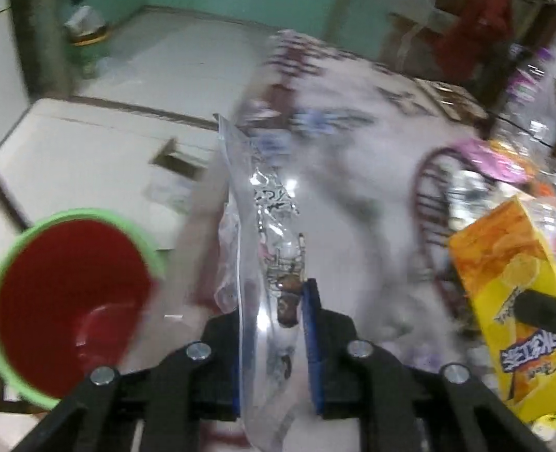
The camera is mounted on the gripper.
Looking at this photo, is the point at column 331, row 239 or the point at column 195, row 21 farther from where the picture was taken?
The point at column 195, row 21 is the more distant one.
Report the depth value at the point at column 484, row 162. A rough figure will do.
I'd estimate 458 mm.
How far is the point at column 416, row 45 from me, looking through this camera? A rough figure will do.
944 mm.
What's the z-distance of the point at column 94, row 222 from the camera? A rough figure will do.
Looks like 349 mm.
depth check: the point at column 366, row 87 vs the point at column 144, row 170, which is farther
The point at column 144, row 170 sits farther back.
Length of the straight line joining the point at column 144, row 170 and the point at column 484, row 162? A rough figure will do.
Looks like 1194 mm.
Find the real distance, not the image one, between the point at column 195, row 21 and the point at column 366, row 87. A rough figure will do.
Best guess: 2240 mm.
